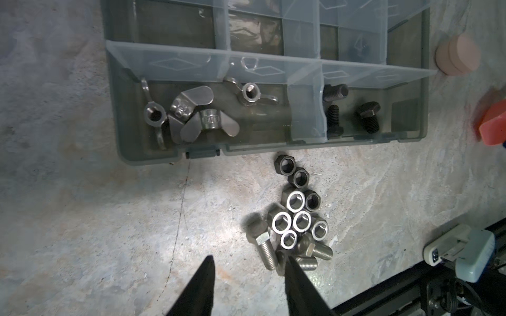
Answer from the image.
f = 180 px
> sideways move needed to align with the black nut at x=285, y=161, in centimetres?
4.3 centimetres right
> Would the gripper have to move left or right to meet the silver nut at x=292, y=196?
Right
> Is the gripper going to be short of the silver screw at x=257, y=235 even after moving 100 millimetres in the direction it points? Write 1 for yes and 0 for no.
0
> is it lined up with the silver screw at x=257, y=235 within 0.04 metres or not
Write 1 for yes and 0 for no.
0
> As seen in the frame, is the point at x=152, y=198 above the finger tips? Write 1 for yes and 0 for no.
1
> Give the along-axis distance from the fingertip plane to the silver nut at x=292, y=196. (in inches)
4.0 inches
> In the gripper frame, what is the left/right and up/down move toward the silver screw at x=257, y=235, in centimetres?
0.9 centimetres right, 5.1 centimetres down
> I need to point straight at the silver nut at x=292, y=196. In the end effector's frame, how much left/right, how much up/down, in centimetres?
5.1 centimetres right, 3.6 centimetres down
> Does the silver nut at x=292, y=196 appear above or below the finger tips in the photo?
Above
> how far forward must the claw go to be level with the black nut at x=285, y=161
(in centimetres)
11.8 centimetres
